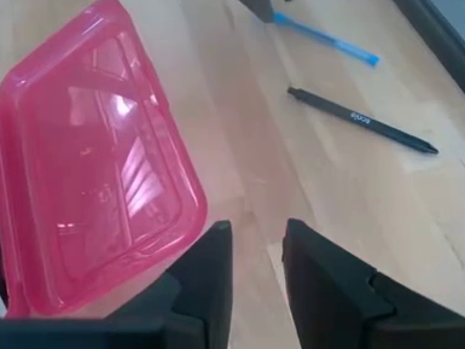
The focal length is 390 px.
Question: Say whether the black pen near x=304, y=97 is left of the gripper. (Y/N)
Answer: N

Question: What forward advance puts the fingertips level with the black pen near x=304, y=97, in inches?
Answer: 11.1 inches

